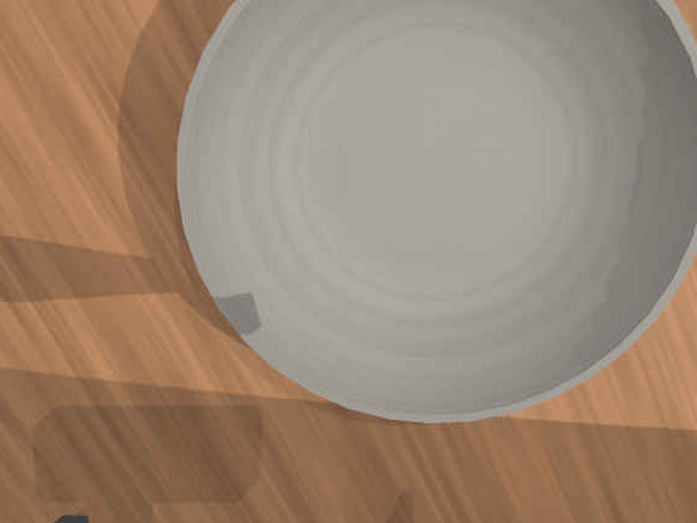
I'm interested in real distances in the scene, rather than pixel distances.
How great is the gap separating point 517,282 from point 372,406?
0.065m

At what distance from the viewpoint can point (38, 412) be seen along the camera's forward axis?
0.911 ft

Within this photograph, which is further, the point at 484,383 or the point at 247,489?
the point at 247,489

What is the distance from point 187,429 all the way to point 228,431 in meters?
0.016

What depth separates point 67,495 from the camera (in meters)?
0.290

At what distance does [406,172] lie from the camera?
9.35 inches

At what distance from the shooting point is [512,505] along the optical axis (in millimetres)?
283

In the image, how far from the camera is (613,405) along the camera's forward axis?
267 mm

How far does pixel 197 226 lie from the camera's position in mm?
216

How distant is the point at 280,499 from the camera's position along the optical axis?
28.6 centimetres

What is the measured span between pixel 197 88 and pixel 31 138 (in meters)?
0.077

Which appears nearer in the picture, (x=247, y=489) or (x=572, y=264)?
(x=572, y=264)

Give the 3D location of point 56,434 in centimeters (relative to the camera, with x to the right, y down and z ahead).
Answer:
(-11.5, 6.8, 28.1)

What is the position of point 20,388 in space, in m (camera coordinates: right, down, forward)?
(-0.126, 0.049, 0.274)

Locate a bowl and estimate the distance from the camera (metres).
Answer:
(447, 184), 0.238 metres

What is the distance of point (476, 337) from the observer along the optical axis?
245 mm

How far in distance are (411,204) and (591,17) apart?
0.254 ft
